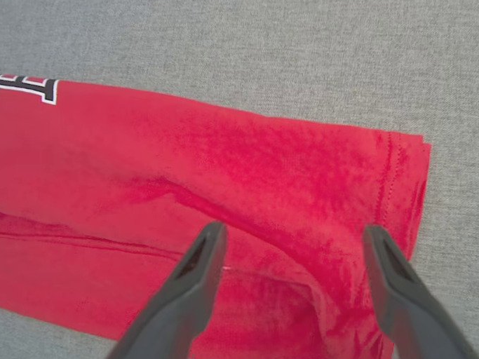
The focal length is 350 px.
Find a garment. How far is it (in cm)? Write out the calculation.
Position in the image: (90, 170)
Endpoints: (93, 333), (134, 90)
Size in the image = √((134 − 93)² + (333 − 90)²) = 246 px
Physical size ≈ 15.4 cm
Depth = focal length × physical size ÷ size in the image = 350 × 15.4 ÷ 246 = 21.9 cm
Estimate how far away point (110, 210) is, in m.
0.211
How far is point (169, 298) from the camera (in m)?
0.077
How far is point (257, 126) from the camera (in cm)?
19.5
